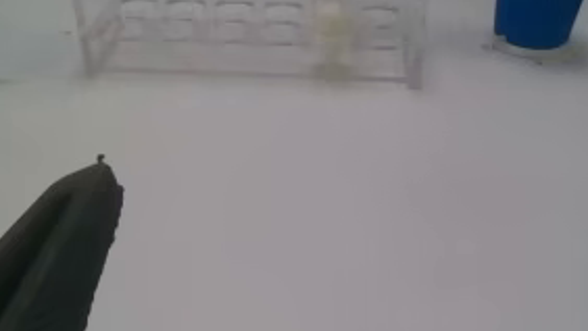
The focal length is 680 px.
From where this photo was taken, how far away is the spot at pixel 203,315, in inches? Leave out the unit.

12.3

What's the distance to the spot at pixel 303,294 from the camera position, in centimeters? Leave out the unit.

32.2

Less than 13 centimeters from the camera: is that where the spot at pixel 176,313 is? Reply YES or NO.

NO

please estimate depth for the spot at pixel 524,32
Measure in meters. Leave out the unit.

0.520

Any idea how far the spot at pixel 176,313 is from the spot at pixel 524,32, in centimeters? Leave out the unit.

35.4

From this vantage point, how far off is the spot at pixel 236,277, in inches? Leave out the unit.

13.1

